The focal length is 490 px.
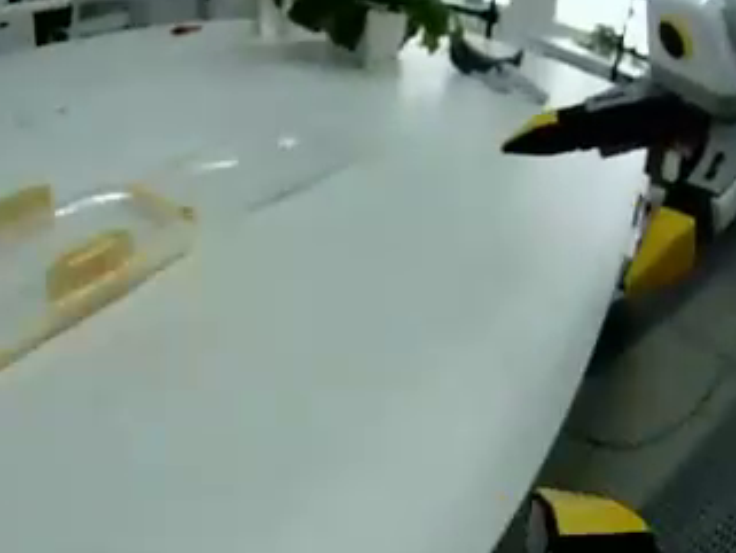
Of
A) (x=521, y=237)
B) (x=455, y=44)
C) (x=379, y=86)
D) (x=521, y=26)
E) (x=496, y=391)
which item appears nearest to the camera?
(x=496, y=391)

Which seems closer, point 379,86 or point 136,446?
point 136,446

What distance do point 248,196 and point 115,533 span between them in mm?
274

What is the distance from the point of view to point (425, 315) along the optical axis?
291 mm

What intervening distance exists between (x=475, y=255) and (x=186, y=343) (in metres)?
0.218

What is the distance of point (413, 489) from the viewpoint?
19.3 centimetres

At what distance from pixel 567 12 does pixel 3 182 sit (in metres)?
5.227

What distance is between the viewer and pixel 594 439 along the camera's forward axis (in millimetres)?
245

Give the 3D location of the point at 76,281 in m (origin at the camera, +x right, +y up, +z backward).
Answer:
(-0.148, -0.002, -0.219)

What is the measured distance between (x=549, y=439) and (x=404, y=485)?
0.280ft

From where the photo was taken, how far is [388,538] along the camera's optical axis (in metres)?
0.173

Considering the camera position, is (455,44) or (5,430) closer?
(5,430)

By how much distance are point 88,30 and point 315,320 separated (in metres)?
3.073

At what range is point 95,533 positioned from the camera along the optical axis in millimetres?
142

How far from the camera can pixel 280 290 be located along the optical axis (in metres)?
0.283

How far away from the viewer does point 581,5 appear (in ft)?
13.326

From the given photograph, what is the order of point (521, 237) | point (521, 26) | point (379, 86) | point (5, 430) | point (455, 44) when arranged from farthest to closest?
point (521, 26)
point (455, 44)
point (379, 86)
point (521, 237)
point (5, 430)

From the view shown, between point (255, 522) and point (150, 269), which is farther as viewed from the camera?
point (150, 269)

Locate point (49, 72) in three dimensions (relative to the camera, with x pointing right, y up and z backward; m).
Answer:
(-0.519, 0.358, -0.643)

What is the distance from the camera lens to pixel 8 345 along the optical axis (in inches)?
7.79

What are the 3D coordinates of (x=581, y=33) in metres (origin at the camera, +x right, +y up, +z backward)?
(2.308, 2.388, -4.188)

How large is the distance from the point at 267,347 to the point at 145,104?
436 mm

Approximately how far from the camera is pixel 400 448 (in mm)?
210
